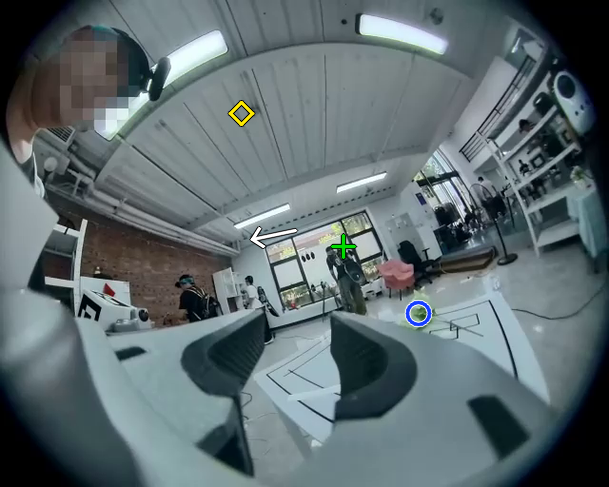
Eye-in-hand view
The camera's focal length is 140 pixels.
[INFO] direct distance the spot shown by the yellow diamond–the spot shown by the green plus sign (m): 3.72
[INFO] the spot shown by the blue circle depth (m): 0.38
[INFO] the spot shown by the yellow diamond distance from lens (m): 1.18
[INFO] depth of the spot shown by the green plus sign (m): 4.00
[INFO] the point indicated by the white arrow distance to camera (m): 4.36
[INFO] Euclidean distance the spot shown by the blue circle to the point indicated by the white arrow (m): 4.41
